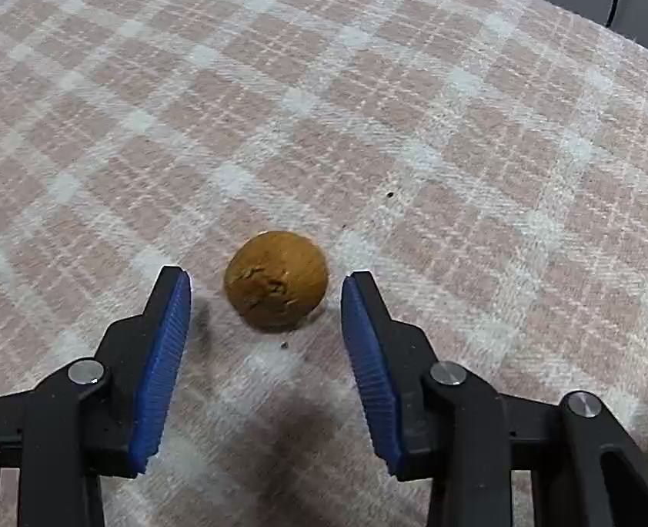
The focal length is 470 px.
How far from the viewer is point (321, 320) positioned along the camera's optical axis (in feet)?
0.443

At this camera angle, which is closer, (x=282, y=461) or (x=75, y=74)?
(x=282, y=461)

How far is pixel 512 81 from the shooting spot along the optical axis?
16.0 centimetres

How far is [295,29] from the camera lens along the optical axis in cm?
17.7

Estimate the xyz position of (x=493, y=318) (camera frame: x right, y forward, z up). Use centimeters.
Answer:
(4.9, 13.2, -1.8)

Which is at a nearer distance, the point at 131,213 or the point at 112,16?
the point at 131,213

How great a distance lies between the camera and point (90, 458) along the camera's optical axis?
6.6cm

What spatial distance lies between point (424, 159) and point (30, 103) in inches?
6.65

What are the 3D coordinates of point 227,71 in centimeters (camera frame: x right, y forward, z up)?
(-3.7, 17.1, 7.4)

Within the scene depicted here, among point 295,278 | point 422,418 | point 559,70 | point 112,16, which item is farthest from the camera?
point 112,16

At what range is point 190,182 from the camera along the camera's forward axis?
15.3cm

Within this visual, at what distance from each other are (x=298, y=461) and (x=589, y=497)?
0.081 meters

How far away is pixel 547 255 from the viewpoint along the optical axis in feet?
0.449

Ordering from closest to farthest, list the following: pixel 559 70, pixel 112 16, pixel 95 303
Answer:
pixel 95 303 → pixel 559 70 → pixel 112 16

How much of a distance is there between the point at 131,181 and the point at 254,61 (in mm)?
68

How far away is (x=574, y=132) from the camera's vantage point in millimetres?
151

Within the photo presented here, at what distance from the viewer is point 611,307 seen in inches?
5.09

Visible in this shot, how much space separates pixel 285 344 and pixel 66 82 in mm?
150

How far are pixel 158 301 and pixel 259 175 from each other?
0.217 ft

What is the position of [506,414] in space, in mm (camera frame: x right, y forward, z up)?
(33, 78, -28)

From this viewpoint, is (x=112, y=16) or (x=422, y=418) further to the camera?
(x=112, y=16)

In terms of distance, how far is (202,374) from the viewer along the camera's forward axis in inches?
5.13

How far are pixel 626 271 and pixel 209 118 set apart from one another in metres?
0.156
